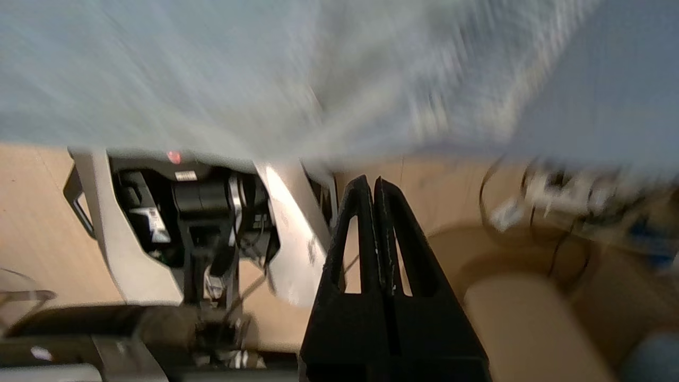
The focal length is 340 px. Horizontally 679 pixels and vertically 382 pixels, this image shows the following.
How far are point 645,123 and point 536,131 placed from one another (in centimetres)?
6.9

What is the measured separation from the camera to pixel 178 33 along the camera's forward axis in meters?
0.225

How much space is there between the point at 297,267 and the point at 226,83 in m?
0.658

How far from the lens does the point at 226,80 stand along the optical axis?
243mm

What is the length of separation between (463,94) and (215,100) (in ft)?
0.580

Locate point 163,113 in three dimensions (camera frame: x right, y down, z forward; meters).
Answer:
(-0.139, -0.061, 0.265)

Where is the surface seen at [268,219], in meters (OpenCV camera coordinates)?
(-0.170, 0.063, 0.801)

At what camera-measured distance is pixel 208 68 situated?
238 mm

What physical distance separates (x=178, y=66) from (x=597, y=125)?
0.956 feet

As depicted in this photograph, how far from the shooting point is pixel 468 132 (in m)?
0.240

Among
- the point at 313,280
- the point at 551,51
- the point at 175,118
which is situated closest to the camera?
the point at 551,51

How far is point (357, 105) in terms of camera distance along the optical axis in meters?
0.239

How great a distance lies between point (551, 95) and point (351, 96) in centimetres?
13.0

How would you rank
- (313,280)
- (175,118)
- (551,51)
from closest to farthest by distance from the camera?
(551,51)
(175,118)
(313,280)

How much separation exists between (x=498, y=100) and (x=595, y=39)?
5.9 centimetres

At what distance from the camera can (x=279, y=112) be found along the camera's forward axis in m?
0.255

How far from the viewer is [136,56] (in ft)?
0.776

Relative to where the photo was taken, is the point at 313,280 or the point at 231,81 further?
the point at 313,280

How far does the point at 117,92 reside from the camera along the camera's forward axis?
0.255m

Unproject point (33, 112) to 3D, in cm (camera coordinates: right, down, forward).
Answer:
(-24.4, -6.3, 26.9)

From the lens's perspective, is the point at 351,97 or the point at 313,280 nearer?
the point at 351,97

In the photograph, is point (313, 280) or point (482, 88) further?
point (313, 280)

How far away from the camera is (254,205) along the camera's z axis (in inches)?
30.98
